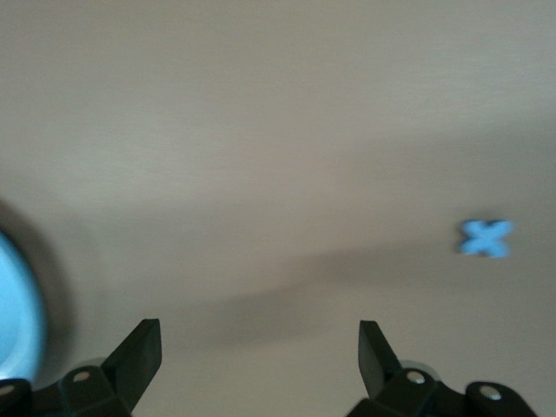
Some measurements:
(1) Identify the blue cross-shaped letter and give its position relative to the camera as x, y, z in cm, using the axes x forward, y right, z up.
Solution: 21.2, 13.0, -1.4
